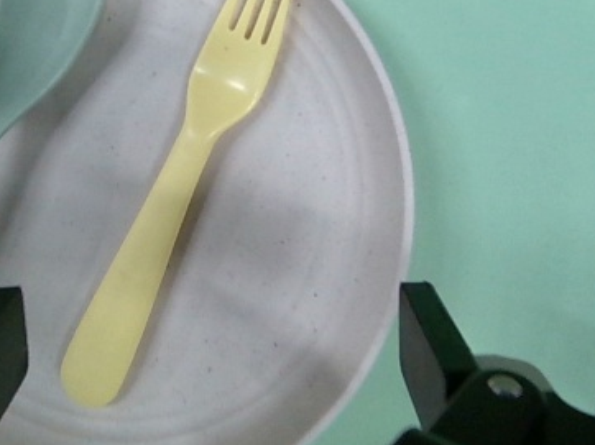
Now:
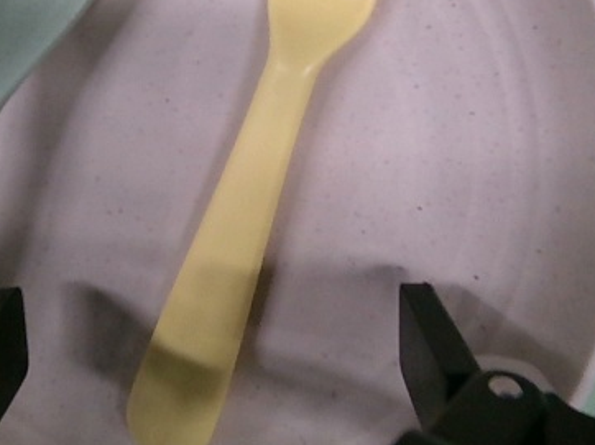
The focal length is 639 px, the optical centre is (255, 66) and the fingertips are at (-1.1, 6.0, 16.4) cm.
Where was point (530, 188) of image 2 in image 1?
[355, 235]
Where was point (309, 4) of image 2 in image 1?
[215, 91]
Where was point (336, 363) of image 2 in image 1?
[213, 347]
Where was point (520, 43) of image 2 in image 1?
[357, 134]
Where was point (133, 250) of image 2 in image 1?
[78, 252]
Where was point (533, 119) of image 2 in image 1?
[362, 187]
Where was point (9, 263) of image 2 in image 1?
out of view
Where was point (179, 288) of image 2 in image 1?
[106, 282]
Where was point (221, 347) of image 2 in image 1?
[131, 327]
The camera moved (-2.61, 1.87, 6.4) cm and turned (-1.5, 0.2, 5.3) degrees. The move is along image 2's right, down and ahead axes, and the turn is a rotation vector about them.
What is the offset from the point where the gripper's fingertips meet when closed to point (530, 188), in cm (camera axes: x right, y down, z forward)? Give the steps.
In image 1: (355, 235)
Lens distortion: small
Without the rotation = (355, 235) rotated by (1.5, -0.2, -5.3) degrees = (366, 207)
Disparity in x = 366 - 530 = -164 px
Pixels from centre = 366 - 255 = 111 px
Depth = (focal length * move right - pixels from centre * move ahead) / disparity = (639 * (-2.61) - 111 * 6.4) / (-164) = (-1667.79 - 710.4) / (-164) = -2378.19 / (-164) = 14.5 cm
Right of the camera = (x - centre x) * depth / focal length = (530 - 255) * 14.5 / 639 = 6.2 cm
Down from the camera = (y - centre y) * depth / focal length = (188 - 66) * 14.5 / 639 = 2.8 cm
Offset = (right, down, depth) - fingertips = (6.2, 2.8, 14.5) - (-1.1, 6.0, 16.4) = (7.3, -3.2, -1.9) cm
Between the fingers? no
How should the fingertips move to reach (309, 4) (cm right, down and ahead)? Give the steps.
In image 1: (215, 91)
Lens distortion: small
Without the rotation = (215, 91) rotated by (1.5, -0.2, -5.3) degrees = (215, 78)
Disparity in x = 215 - 309 = -94 px
Pixels from centre = 215 - 255 = -40 px
Depth = (focal length * move right - pixels from centre * move ahead) / disparity = (639 * (-2.61) - (-40) * 6.4) / (-94) = (-1667.79 - (-256)) / (-94) = -1411.79 / (-94) = 15.0 cm
Right of the camera = (x - centre x) * depth / focal length = (309 - 255) * 15.0 / 639 = 1.3 cm
Down from the camera = (y - centre y) * depth / focal length = (4 - 66) * 15.0 / 639 = -1.5 cm
Offset = (right, down, depth) - fingertips = (1.3, -1.5, 15.0) - (-1.1, 6.0, 16.4) = (2.4, -7.5, -1.4) cm
Between the fingers? no
